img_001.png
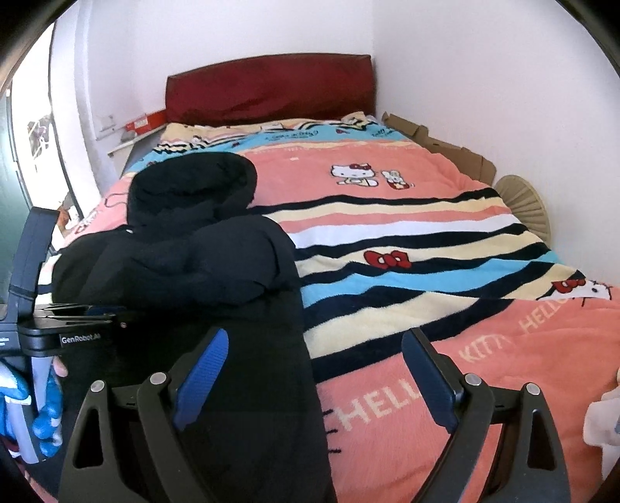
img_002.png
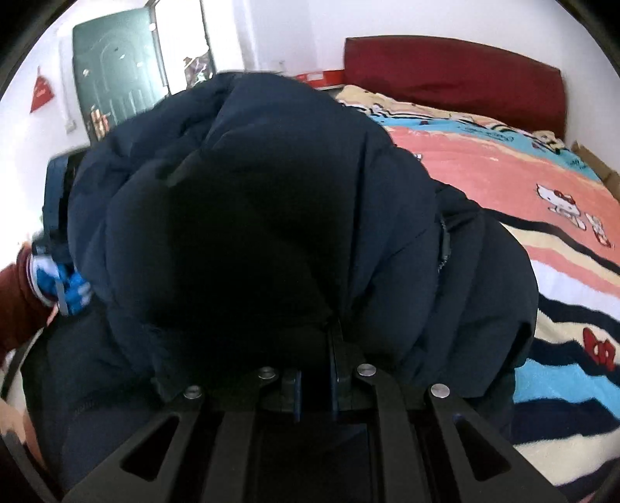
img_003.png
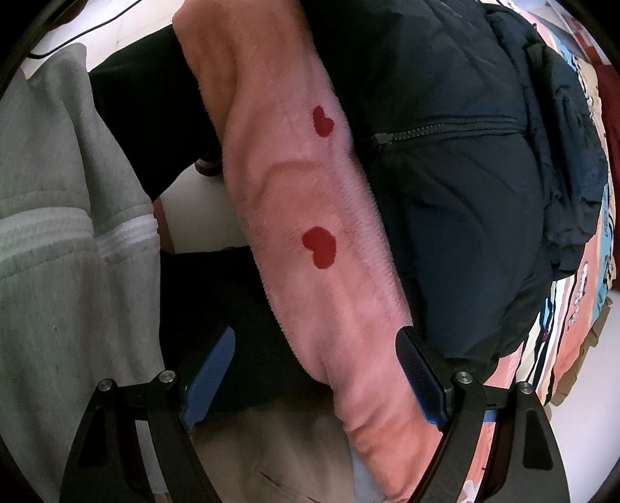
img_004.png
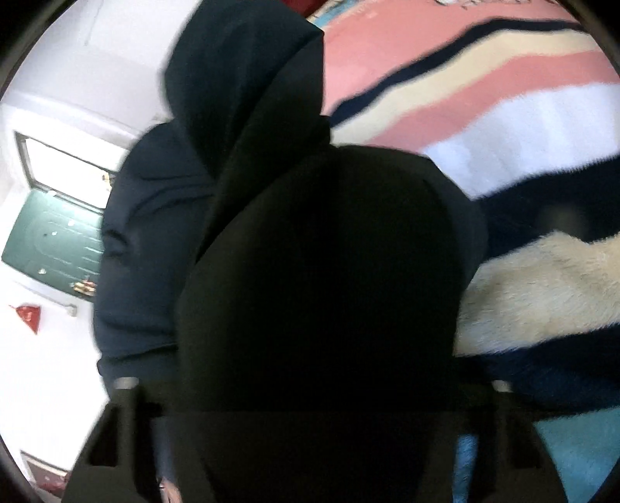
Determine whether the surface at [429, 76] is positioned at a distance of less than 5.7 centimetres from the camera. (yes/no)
No.
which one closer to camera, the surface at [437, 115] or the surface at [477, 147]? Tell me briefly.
Pretty sure it's the surface at [477, 147].
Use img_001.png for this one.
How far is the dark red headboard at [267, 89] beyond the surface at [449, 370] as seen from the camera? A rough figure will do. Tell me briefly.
Depth difference is 117 centimetres.
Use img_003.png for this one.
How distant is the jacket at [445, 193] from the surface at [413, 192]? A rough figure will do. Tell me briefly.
Best guess: 2 centimetres.
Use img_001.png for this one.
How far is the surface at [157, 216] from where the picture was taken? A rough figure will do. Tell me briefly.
Maybe 43 centimetres.
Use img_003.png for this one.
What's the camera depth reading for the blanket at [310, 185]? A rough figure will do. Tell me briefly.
It's roughly 17 centimetres from the lens.
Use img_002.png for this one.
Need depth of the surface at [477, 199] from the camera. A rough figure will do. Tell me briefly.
About 36 centimetres from the camera.
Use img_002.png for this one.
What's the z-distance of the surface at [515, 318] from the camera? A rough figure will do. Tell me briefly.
It's 11 centimetres away.
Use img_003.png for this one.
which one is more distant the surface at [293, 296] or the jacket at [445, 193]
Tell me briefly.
My answer is the surface at [293, 296].
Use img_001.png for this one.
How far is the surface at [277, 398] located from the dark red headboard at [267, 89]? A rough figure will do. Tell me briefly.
About 168 centimetres.
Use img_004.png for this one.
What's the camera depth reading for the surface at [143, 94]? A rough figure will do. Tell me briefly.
I'd estimate 93 centimetres.
